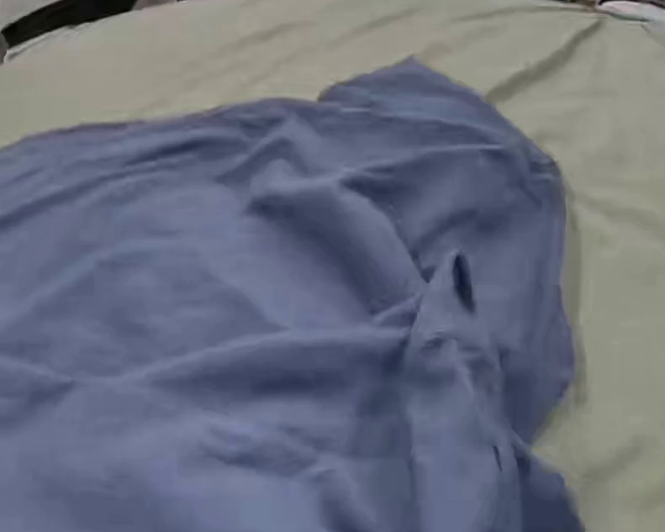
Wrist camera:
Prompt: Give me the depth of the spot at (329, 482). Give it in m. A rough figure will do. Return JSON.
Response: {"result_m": 0.13}

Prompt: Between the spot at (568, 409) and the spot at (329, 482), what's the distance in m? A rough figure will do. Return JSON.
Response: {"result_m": 0.10}

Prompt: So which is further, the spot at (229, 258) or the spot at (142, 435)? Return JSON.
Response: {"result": "spot at (229, 258)"}

